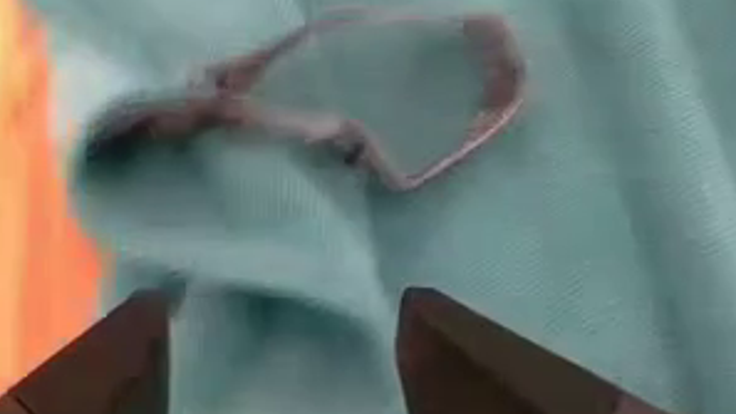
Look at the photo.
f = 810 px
**Question:** Ranking the surface at [43, 390] and the surface at [410, 95] by distance from the camera, which comes out farther? Answer in a sentence.
**Answer:** From the camera's viewpoint, the farther of the surface at [43, 390] and the surface at [410, 95] is the surface at [410, 95].

**Question:** What's the distance to the surface at [308, 167] from the camera position? Report lengths in centimetres. Answer in a sentence.
**Answer:** Judging by eye, the surface at [308, 167] is 17.9 cm from the camera.

**Question:** Find the depth of the surface at [628, 244]. Report lengths in centimetres. Answer in a sentence.
**Answer:** From the viewpoint of this photo, the surface at [628, 244] is 18.6 cm away.

**Question:** Let me know the depth of the surface at [164, 38]. Report lengths in centimetres. Answer in a sentence.
**Answer:** Seen from the camera, the surface at [164, 38] lies at a depth of 18.4 cm.

**Question:** how far away is the surface at [256, 75] from the camera in this shot
Report lengths in centimetres. Answer in a sentence.
**Answer:** In this image, the depth of the surface at [256, 75] is roughly 18.6 cm.

